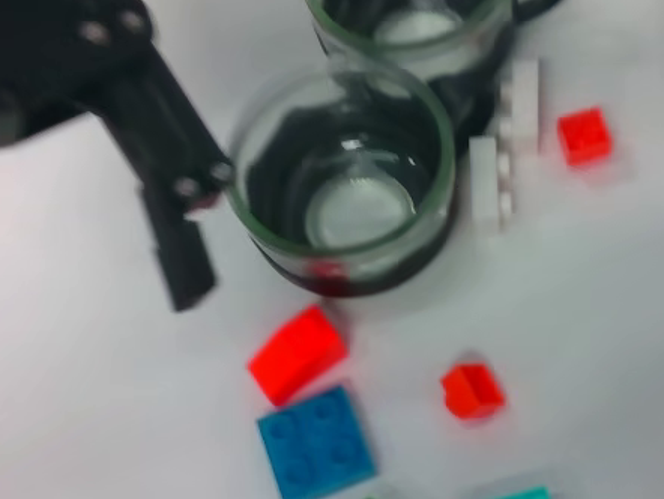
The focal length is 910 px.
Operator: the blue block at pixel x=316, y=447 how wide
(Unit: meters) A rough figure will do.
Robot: Just about 0.03 m.
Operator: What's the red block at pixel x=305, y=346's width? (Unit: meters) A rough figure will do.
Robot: Something like 0.02 m.
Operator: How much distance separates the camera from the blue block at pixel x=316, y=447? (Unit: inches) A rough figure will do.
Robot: Around 11 in.
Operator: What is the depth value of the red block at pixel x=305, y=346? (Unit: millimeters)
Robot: About 298 mm.
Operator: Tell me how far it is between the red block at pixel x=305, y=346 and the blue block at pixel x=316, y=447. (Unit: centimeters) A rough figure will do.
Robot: Around 3 cm, point to point.
